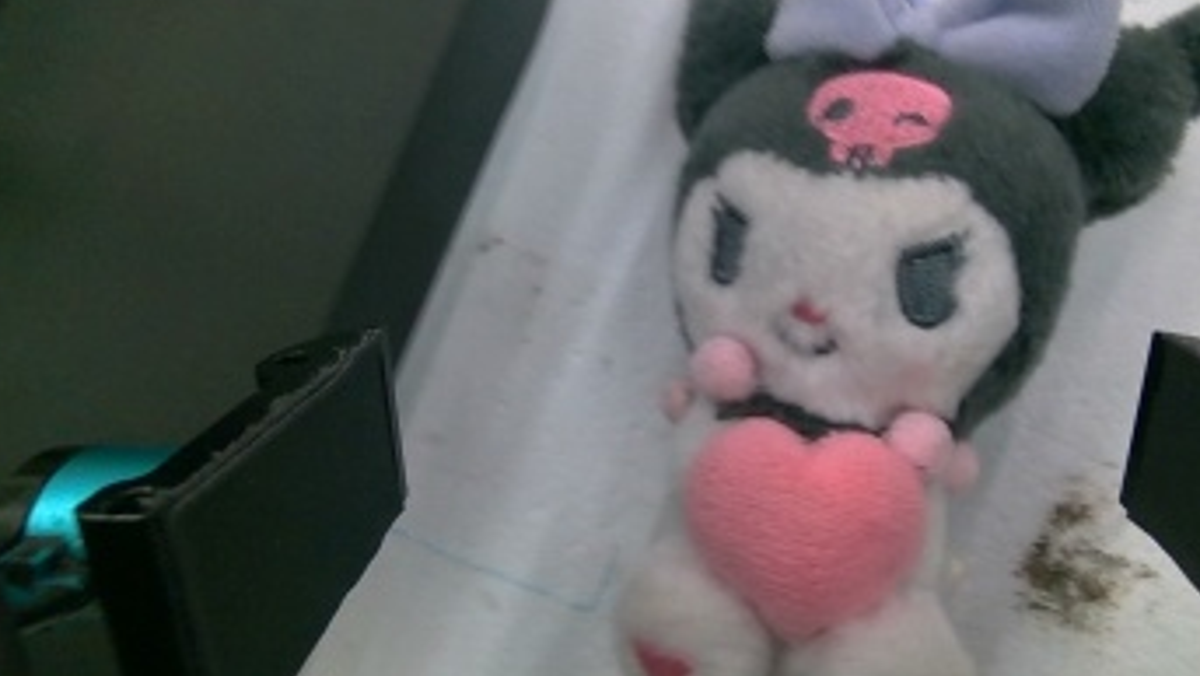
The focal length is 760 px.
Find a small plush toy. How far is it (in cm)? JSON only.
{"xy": [918, 131], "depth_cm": 9.8}
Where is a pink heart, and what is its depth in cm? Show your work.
Position in the image: (806, 513)
Endpoints: (725, 430), (886, 591)
Size in pixels = sqrt((886 - 725)^2 + (591 - 430)^2) = 228 px
Real size ≈ 2.7 cm
Depth = focal length * real size / size in pixels = 760 * 2.7 / 228 = 9.0 cm
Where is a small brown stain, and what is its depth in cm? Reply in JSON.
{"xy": [1075, 572], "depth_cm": 13.4}
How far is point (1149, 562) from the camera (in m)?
0.133
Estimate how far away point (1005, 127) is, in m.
0.099
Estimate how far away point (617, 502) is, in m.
0.145
